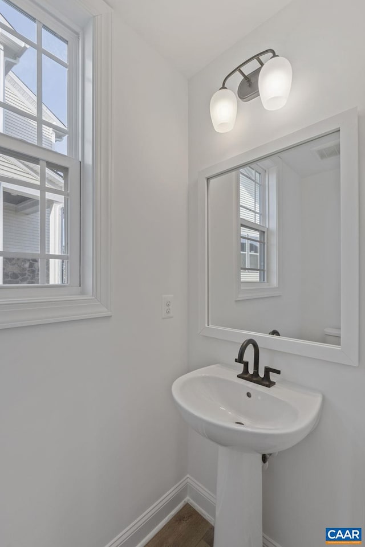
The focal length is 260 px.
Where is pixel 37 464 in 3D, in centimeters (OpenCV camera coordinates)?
(-52, 69, 96)

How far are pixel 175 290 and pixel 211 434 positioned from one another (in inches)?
30.0

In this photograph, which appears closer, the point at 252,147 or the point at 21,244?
the point at 21,244

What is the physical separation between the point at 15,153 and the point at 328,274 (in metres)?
1.29

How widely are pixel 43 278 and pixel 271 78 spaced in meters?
1.20

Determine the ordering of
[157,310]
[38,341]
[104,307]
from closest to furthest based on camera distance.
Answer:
1. [38,341]
2. [104,307]
3. [157,310]

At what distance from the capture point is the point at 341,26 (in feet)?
3.19

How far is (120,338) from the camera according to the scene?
122 cm

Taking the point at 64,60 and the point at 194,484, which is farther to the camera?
the point at 194,484

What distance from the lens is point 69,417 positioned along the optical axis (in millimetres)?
1044

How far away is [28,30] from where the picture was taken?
3.47 feet

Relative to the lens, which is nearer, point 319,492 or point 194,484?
point 319,492

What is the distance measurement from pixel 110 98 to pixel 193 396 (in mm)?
1385

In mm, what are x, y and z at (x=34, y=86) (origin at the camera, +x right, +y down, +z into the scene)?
(-599, -759, 1069)

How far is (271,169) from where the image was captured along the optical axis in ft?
3.96

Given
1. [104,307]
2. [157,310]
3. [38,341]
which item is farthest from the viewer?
[157,310]

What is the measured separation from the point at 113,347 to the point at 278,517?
3.35ft

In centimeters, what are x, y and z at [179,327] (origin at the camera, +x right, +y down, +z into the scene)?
(-1, 31, 152)

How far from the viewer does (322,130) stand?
39.6 inches

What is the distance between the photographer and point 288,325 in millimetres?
1145

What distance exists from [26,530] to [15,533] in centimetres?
4

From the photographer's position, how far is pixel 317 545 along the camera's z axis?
1.02m

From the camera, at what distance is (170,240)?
57.4 inches
